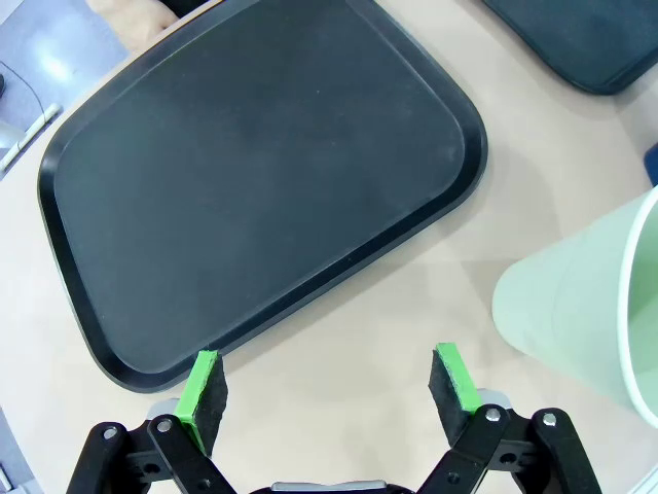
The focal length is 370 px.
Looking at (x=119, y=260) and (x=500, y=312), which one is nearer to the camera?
(x=500, y=312)

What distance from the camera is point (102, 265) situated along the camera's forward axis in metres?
0.267

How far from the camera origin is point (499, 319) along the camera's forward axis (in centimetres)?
22.5

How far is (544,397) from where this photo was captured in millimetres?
223

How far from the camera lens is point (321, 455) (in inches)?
9.32

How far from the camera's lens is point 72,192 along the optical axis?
0.280m

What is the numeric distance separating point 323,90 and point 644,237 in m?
0.233

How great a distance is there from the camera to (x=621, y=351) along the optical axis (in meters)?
0.080

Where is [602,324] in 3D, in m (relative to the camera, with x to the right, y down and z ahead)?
(0.084, 0.022, 0.091)

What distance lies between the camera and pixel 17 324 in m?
0.278

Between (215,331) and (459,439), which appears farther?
(215,331)

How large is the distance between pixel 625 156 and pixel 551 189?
0.299 feet

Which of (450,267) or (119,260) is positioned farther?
(119,260)

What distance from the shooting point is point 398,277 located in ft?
0.804

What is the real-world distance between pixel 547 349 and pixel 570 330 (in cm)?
3.5

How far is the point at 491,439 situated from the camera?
80 millimetres

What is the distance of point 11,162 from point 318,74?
6.316 ft

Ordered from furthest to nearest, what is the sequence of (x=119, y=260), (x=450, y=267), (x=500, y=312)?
1. (x=119, y=260)
2. (x=450, y=267)
3. (x=500, y=312)

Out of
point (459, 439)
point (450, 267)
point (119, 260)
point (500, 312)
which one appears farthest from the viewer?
point (119, 260)

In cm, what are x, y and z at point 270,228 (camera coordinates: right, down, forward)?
(-4.0, -1.7, 25.5)

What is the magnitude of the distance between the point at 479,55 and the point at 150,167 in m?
0.283

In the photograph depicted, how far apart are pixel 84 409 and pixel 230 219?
0.718 feet

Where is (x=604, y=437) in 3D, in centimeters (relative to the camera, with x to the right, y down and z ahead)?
(21.9, 14.7, 21.1)
